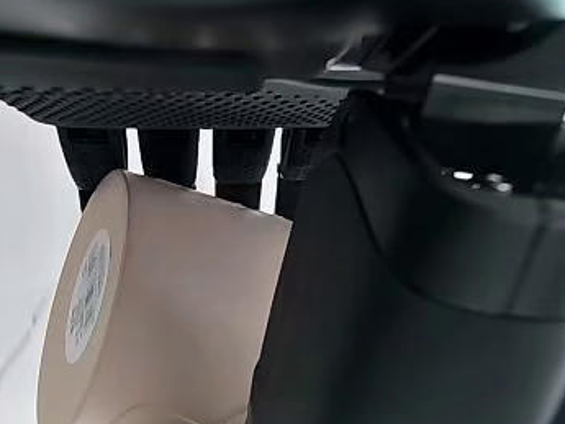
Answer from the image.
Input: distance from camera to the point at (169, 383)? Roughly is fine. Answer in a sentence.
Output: It's 11 centimeters away.
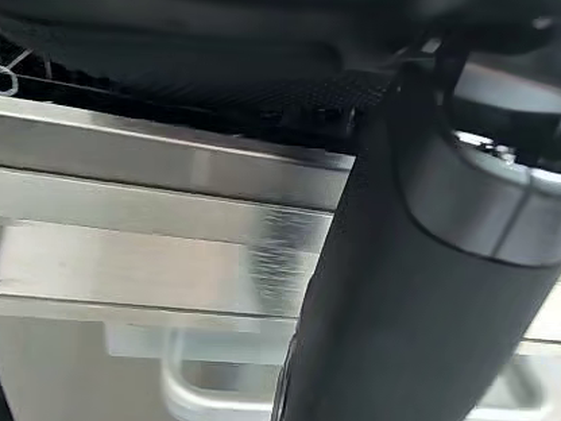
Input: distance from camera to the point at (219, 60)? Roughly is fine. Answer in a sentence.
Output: It's 6 centimeters away.
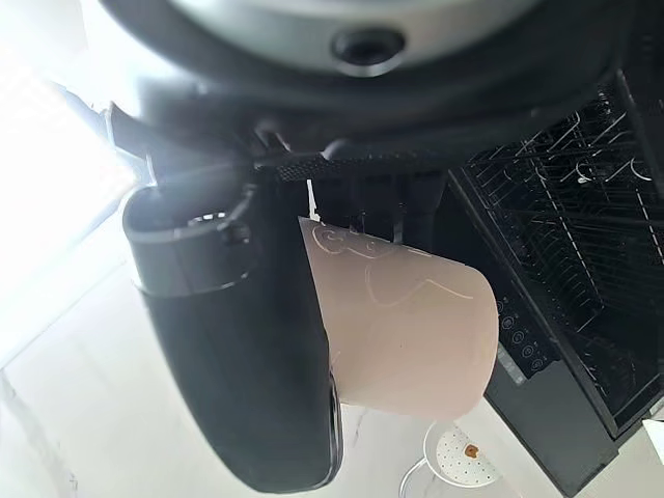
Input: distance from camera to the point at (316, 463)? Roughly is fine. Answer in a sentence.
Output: It's 8 centimeters away.
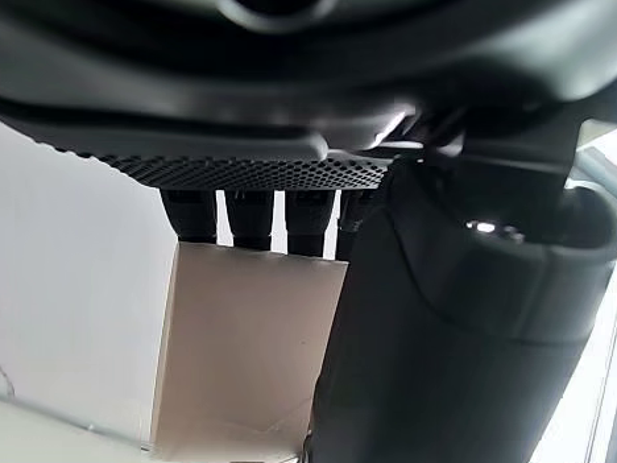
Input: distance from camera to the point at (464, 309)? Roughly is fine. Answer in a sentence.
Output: It's 6 centimeters away.
